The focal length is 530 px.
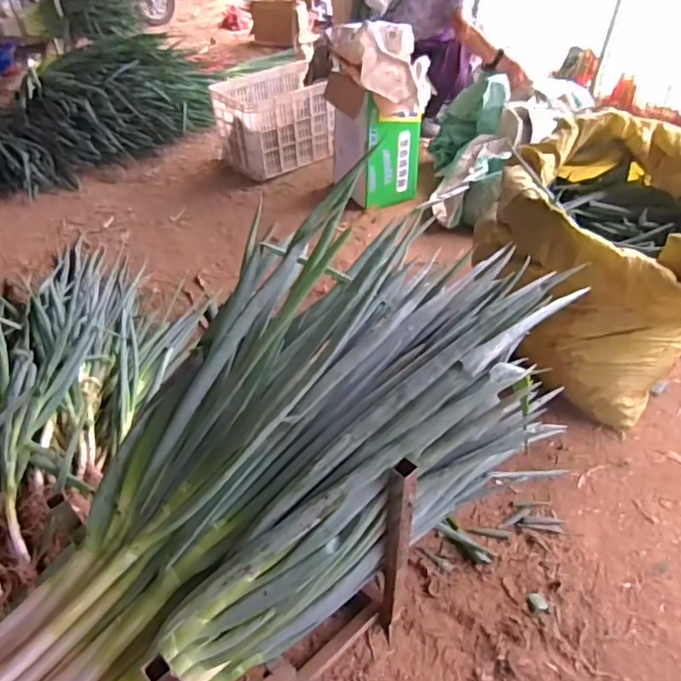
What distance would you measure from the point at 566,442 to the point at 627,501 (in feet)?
0.597

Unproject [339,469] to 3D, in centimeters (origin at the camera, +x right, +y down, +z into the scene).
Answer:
(-0.2, 15.9, 63.4)

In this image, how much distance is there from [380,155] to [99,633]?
5.975 feet

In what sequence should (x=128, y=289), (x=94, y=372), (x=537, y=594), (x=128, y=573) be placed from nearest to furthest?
(x=128, y=573), (x=537, y=594), (x=94, y=372), (x=128, y=289)

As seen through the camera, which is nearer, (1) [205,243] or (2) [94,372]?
(2) [94,372]

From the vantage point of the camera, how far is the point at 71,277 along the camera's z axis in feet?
5.619

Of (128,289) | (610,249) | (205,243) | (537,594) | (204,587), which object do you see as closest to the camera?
(204,587)

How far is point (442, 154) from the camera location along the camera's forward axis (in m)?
2.351

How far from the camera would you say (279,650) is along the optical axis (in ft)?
2.367

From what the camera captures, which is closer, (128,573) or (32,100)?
(128,573)

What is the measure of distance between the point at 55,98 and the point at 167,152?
487 mm

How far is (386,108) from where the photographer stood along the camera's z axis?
6.137 ft

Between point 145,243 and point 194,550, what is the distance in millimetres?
1601

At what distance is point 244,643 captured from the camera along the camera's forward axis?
621mm

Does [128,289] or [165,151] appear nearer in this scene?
[128,289]

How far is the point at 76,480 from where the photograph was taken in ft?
3.596

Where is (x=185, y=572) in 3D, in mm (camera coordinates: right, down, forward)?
(-187, 280, 605)

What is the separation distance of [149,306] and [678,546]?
1.498m

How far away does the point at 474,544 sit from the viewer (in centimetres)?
105.0

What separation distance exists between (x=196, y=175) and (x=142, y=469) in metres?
1.896

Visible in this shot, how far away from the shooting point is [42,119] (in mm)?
2371

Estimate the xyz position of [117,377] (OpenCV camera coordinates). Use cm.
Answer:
(-59.6, 10.2, 138.6)

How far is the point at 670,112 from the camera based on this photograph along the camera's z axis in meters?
2.365
